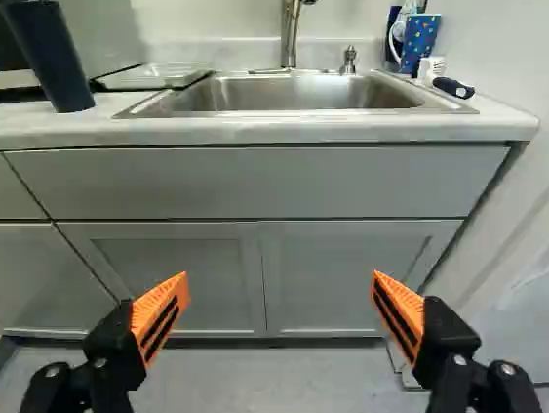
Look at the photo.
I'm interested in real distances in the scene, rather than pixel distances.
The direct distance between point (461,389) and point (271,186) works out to 0.401 meters.
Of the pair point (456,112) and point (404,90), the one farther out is point (404,90).
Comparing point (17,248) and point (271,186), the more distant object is point (17,248).
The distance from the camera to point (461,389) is 0.085 meters.
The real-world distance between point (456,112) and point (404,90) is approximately 0.208 meters.
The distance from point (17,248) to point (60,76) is 0.424 meters.
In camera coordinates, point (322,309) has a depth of 0.713 meters.
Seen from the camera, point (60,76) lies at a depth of 0.440 meters.
